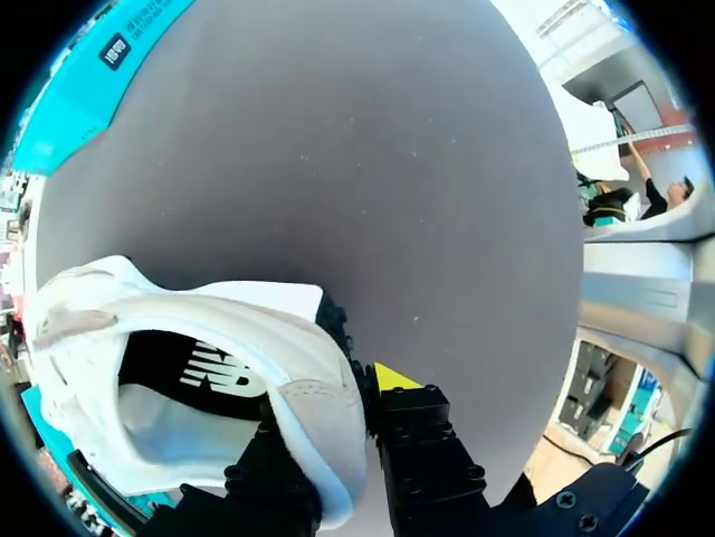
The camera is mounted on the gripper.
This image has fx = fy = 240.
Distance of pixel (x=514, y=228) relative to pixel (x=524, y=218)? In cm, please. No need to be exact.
Approx. 2 centimetres
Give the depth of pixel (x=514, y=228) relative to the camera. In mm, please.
Approx. 191 millimetres
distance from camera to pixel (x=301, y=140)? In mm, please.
Approx. 164 millimetres
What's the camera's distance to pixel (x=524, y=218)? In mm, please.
Approx. 192 millimetres
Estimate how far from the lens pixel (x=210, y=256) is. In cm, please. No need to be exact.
Approx. 16 centimetres
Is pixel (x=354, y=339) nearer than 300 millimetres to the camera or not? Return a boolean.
True
